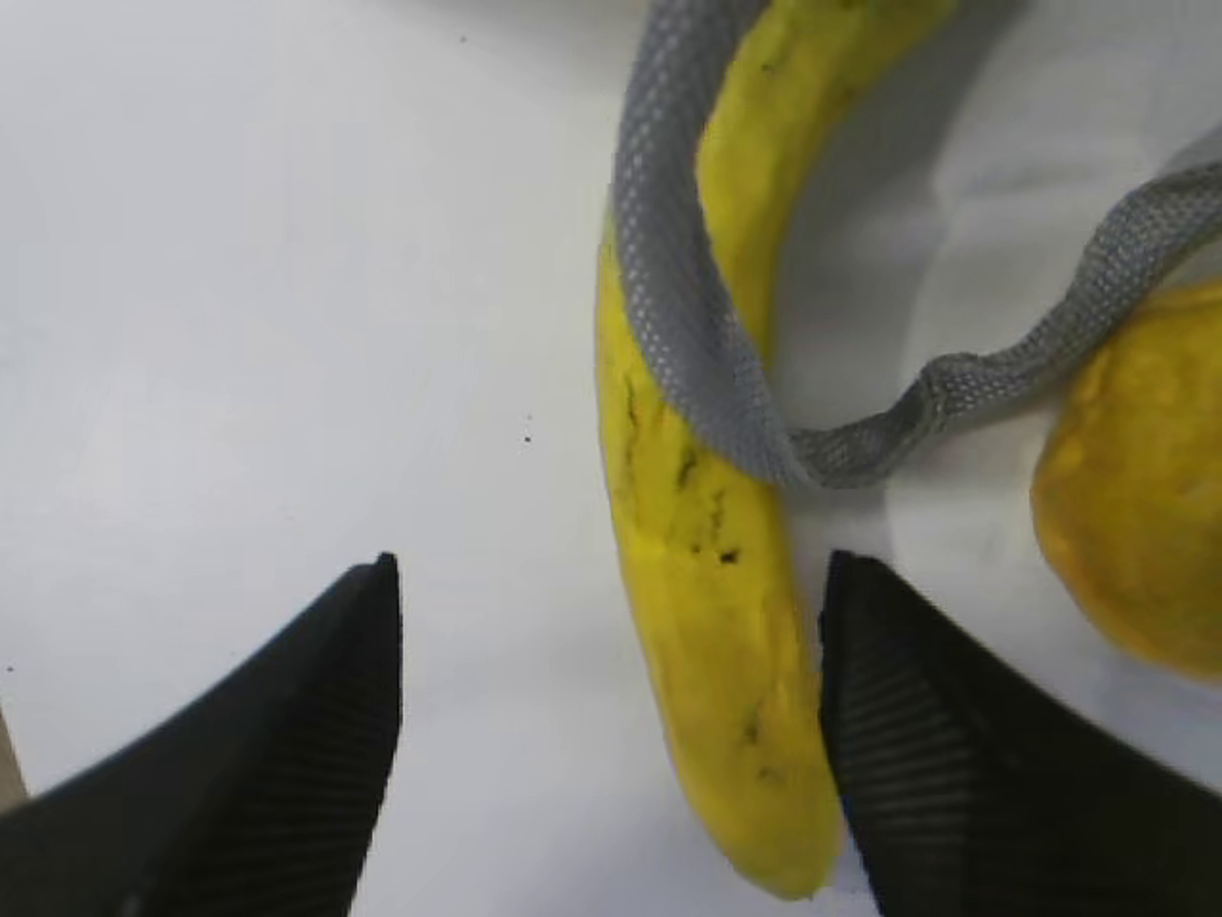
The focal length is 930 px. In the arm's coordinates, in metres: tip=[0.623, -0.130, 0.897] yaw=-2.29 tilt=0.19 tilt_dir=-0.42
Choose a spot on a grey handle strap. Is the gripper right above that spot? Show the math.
Grey handle strap: at (697, 348)
Going straight down, the gripper lands at: (615, 509)
Error right in the picture ≈ 0.013 m
Error up in the picture ≈ 0.032 m
Picture right, in the arm's axes = (cos(yaw), sin(yaw)) = (cos(-2.29), sin(-2.29)) = (-0.659, -0.752)
Picture up, in the arm's axes = (-sin(yaw), cos(yaw)) = (0.752, -0.659)
Move = error right * picture right + error up * picture up = 0.013 * (-0.659, -0.752) + 0.032 * (0.752, -0.659) = (0.015, -0.031) m
New position = tip + move = (0.623, -0.130) + (0.015, -0.031) = (0.638, -0.161) m
Distance to move = sqrt(0.015^2 + (-0.031)^2) = 0.034 m
Lined up (within 0.02 m)? 0.034 >= 0.02, so no
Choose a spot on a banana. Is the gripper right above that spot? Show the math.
Banana: at (722, 625)
Going straight down, the gripper lands at: (615, 509)
Error right in the picture ≈ 0.019 m
Error up in the picture ≈ -0.020 m
Picture right, in the arm's axes = (cos(yaw), sin(yaw)) = (cos(-2.29), sin(-2.29)) = (-0.659, -0.752)
Picture up, in the arm's axes = (-sin(yaw), cos(yaw)) = (0.752, -0.659)
Move = error right * picture right + error up * picture up = 0.019 * (-0.659, -0.752) + (-0.020) * (0.752, -0.659) = (-0.028, -0.001) m
New position = tip + move = (0.623, -0.130) + (-0.028, -0.001) = (0.595, -0.131) m
Distance to move = sqrt((-0.028)^2 + (-0.001)^2) = 0.028 m
Lined up (within 0.02 m)? 0.028 >= 0.02, so no
